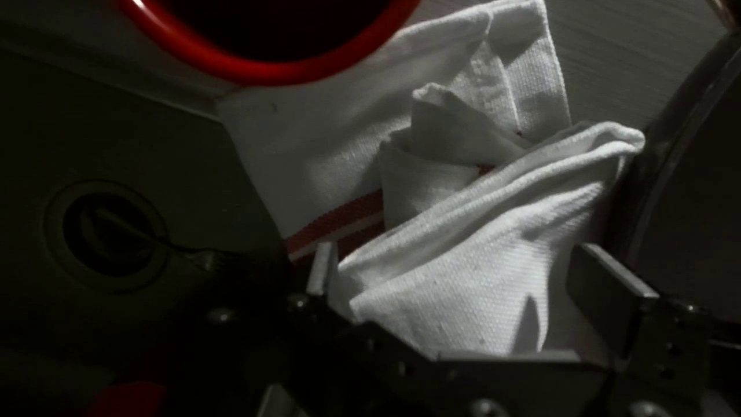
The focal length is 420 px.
Measuring distance in pixels from the image's bottom edge, which of the red mug or the drain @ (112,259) is closer?

The drain.

Someone ordered these by distance from the lens, farthest first: the red mug, then the drain. Is that wrong or correct?

Wrong.

Suppose the drain and the red mug traded spots. Would the drain then be farther from the camera than the red mug?

No.

If the image were rotated 180 degrees, which side of the drain would the red mug be on, right or left?

Left.

Between the claim that the red mug is further left than the drain and the claim that the drain is further left than the red mug, which is mistaken, the first claim or the second claim?

The first claim.

